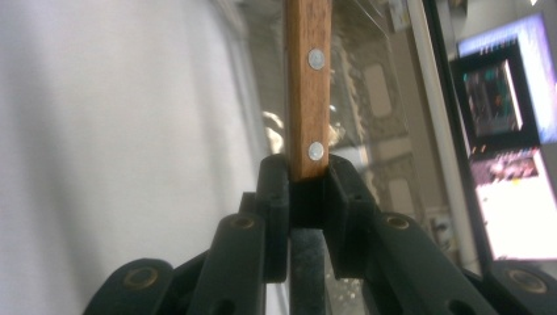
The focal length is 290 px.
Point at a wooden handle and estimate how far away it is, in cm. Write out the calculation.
Pixel: (310, 127)
Endpoints: (288, 91), (329, 91)
Apparent size = 329 - 288 = 41 px
True size: about 1.3 cm
Distance from the camera = focal length * true size / apparent size = 290 * 1.3 / 41 = 9.2 cm
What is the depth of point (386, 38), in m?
0.430
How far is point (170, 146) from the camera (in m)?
0.172
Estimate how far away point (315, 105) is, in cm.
8.8
